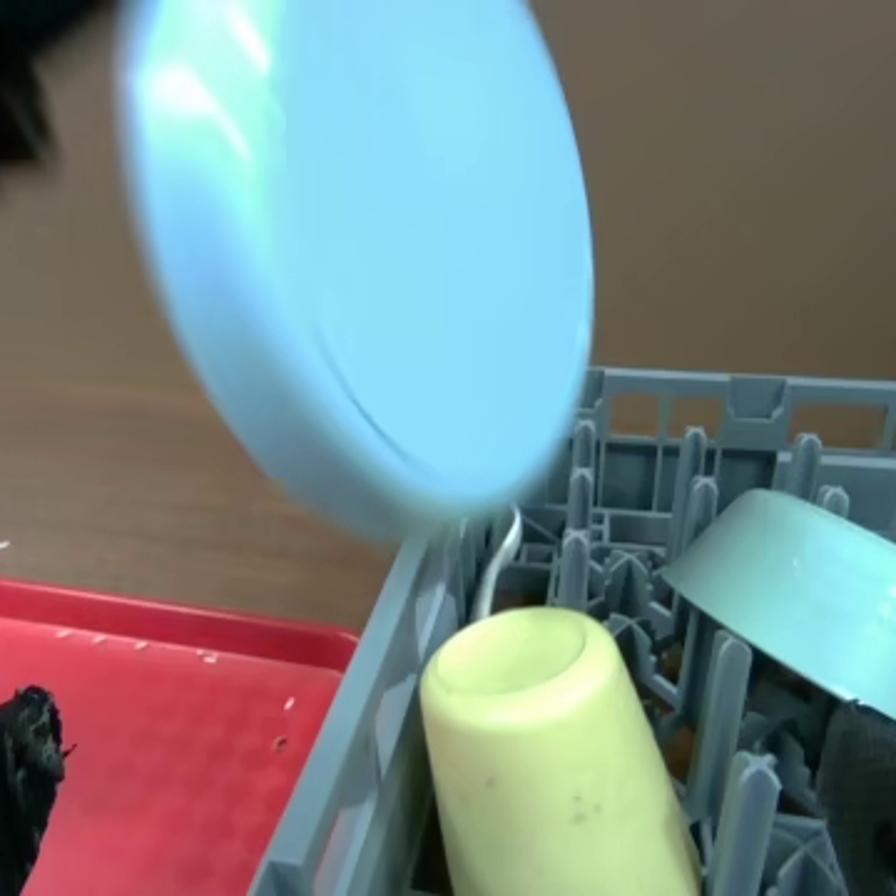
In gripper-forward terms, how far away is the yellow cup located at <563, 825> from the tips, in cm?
7.6
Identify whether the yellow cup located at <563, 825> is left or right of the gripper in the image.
right
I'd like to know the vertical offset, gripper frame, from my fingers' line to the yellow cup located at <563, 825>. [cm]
down: 10.3
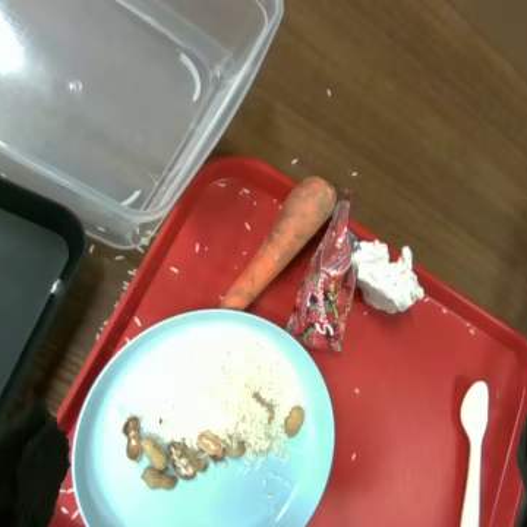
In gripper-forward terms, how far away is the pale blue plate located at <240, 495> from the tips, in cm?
16.5
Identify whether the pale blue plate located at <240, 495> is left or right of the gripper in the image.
left
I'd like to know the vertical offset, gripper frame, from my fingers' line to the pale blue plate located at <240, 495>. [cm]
down: 23.0
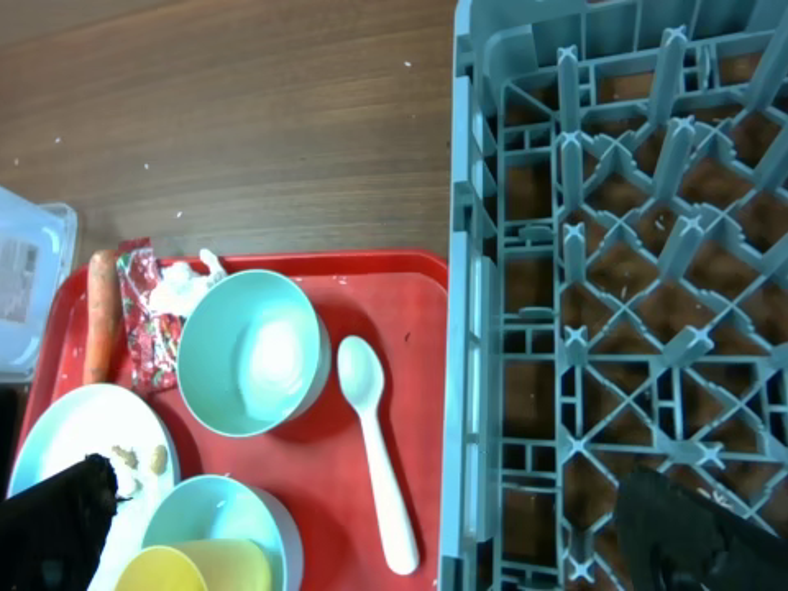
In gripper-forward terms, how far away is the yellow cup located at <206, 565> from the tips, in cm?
14.3
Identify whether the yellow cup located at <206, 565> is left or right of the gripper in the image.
left
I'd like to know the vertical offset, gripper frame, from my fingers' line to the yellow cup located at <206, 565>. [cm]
down: 20.2
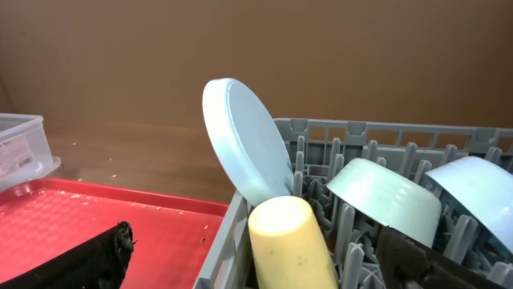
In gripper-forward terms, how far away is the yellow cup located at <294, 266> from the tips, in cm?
7.6
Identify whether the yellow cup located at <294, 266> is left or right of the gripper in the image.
right
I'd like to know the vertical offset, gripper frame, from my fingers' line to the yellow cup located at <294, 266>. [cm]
down: 10.3
